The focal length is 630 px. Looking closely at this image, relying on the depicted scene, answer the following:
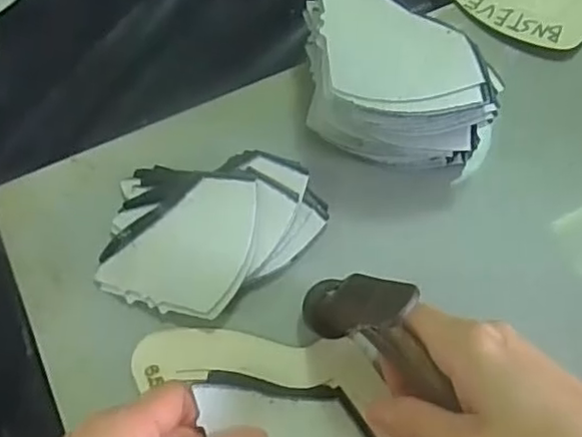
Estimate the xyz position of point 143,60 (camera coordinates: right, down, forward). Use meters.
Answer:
(-0.094, -0.101, 0.412)

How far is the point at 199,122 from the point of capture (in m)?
0.380

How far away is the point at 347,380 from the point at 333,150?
12.6 cm

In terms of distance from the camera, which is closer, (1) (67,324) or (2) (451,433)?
(2) (451,433)

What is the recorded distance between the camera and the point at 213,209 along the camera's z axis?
1.106 ft

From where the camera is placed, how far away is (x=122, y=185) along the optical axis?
1.184ft

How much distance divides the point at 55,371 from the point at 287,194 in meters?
0.152

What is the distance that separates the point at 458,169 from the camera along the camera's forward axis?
35.7cm

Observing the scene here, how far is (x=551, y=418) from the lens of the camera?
9.99 inches

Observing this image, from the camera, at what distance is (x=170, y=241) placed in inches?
13.30

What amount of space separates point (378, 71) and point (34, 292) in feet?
0.714

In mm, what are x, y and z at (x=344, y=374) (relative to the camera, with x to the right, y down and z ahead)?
(28, 81, 329)

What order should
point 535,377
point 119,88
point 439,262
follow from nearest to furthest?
point 535,377
point 439,262
point 119,88

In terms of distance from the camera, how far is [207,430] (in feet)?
0.999

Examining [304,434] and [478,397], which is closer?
[478,397]

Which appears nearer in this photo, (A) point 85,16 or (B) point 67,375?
(B) point 67,375

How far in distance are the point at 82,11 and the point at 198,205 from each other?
0.572ft

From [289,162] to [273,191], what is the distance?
2.2cm

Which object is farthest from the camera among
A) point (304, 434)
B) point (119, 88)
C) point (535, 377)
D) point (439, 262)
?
point (119, 88)

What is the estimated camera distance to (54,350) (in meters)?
0.345

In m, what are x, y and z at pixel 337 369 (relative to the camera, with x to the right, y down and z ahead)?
(0.024, 0.079, 0.331)

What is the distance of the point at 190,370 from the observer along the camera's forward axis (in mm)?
337

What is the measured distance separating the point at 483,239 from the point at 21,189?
264mm
